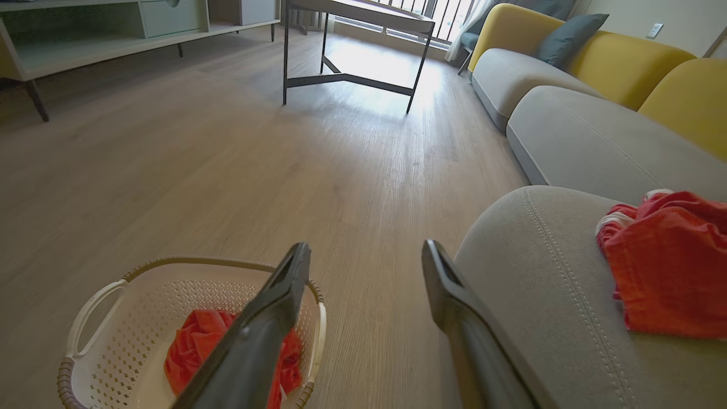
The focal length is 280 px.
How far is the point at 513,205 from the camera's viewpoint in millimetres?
438

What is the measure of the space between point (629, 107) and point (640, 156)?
98.9 centimetres

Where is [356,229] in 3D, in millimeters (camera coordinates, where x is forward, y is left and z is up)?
(788, 15, -73)

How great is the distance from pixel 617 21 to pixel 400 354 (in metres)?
2.951

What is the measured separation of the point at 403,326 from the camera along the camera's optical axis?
0.587 meters

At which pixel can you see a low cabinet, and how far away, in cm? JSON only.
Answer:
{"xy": [84, 34], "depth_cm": 110.9}

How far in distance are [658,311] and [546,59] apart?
241.1 centimetres

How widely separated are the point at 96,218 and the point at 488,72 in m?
2.272

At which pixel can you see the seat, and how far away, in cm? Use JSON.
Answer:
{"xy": [540, 272], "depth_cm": 34.1}

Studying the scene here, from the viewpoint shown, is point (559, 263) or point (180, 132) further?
point (180, 132)

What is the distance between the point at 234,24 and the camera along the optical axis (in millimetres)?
1767

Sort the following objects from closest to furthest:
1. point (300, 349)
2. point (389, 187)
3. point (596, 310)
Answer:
point (596, 310)
point (300, 349)
point (389, 187)

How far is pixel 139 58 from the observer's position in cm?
150.7

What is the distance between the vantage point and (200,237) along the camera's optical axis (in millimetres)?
662

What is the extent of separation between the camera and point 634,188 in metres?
0.660

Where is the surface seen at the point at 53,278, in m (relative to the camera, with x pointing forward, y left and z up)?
(0.520, 0.599, -0.146)

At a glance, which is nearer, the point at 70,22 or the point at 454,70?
the point at 70,22

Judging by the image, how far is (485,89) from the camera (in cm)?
194.9

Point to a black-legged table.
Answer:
(352, 51)

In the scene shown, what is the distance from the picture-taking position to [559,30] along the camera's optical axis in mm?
2067
